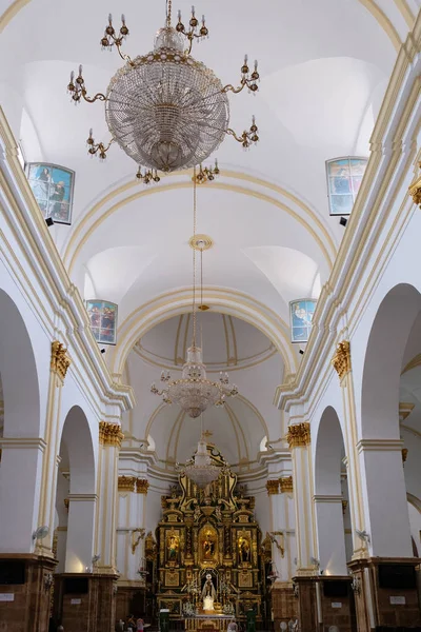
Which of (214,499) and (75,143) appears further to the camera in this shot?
(214,499)

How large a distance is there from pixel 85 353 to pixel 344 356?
5.85m

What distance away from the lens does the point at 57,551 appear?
67.3 feet

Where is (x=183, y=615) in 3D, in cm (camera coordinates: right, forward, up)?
(-92, 2384, -1022)

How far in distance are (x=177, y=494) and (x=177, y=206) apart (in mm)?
15928

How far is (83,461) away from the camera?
54.9 ft

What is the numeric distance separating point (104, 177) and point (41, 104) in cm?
239

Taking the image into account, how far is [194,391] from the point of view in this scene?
584 inches

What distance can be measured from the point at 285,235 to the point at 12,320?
6.80 m

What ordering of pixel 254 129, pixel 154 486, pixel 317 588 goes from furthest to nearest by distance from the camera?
pixel 154 486
pixel 317 588
pixel 254 129

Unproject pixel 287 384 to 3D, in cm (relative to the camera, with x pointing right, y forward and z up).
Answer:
(204, 1844, -182)

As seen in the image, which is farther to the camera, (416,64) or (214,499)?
(214,499)

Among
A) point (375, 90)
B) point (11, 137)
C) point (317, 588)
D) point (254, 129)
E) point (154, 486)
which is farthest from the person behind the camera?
point (154, 486)

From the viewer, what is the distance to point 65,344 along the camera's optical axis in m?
13.7

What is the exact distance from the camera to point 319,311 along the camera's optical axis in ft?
45.7

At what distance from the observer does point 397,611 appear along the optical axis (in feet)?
33.4

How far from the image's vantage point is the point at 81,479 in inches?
658

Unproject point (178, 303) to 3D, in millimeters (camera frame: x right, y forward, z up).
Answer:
(-895, 19484, 337)

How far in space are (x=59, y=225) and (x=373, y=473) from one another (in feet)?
23.6

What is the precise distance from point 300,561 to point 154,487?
1140cm

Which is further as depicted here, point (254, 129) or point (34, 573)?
point (34, 573)

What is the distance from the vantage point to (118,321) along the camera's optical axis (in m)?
18.5

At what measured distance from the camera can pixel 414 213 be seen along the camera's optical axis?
8461 mm
